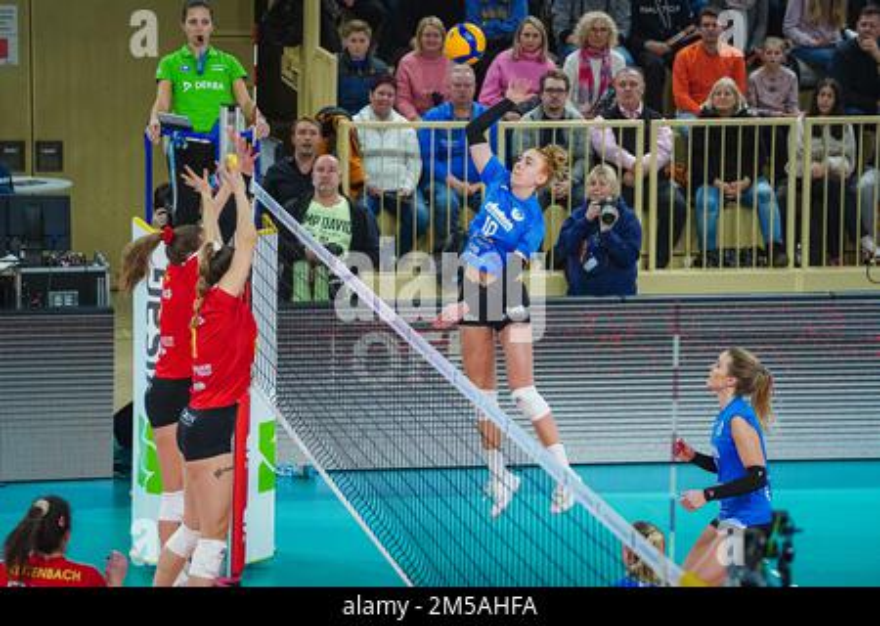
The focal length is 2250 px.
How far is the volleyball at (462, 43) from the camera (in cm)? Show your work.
Endpoints: (443, 43), (486, 43)
Actual span ≈ 29.7 cm
Span in the image = 486 - 443 = 43 px
Distance from the camera = focal length * actual span / span in the image = 2250 * 29.7 / 43 = 1554.1 cm
